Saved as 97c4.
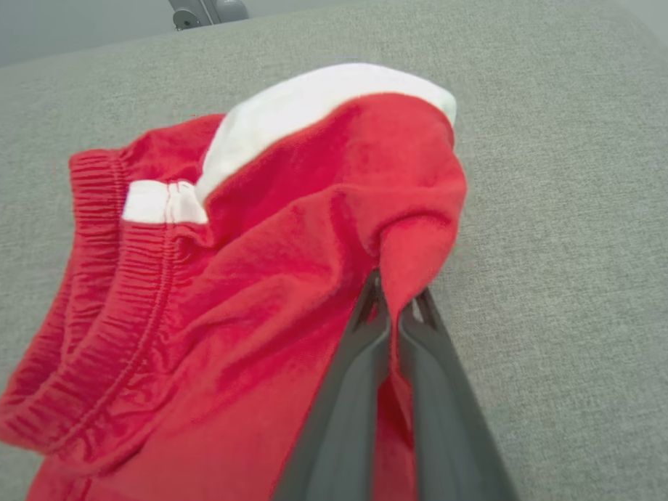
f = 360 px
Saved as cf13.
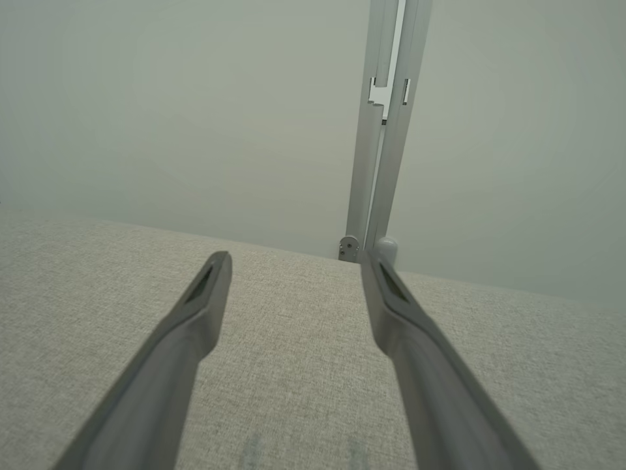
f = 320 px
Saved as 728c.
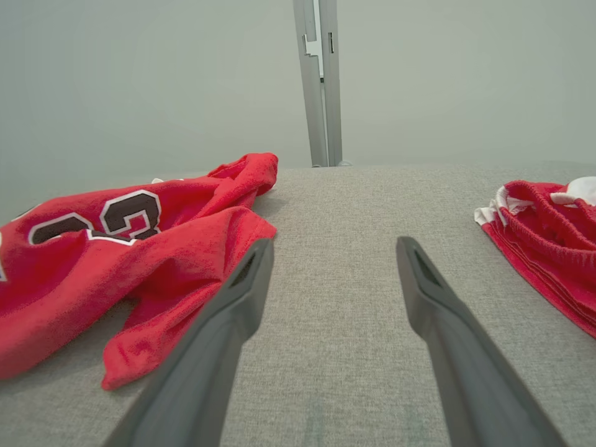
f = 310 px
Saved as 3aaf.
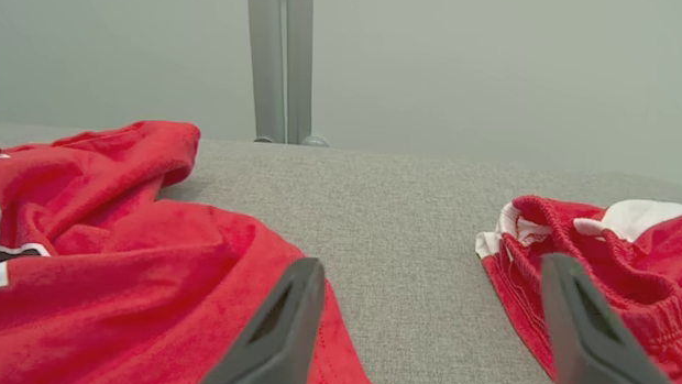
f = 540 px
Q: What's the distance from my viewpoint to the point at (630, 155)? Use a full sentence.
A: Measured from the camera, the point at (630, 155) is 72.6 centimetres away.
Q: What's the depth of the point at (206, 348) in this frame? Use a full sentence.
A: The point at (206, 348) has a depth from the camera of 22.6 centimetres.
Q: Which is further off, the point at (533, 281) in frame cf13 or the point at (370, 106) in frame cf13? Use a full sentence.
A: When the point at (533, 281) in frame cf13 and the point at (370, 106) in frame cf13 are compared by camera distance, the farther is the point at (533, 281) in frame cf13.
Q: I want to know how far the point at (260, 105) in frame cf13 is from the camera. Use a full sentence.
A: The camera sees the point at (260, 105) in frame cf13 at a depth of 52.6 centimetres.
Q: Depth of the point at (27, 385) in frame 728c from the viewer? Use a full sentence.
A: The point at (27, 385) in frame 728c sits 19.3 centimetres from the camera.
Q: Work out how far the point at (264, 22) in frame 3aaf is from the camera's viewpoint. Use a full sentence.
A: The depth at the point at (264, 22) in frame 3aaf is 68.9 centimetres.
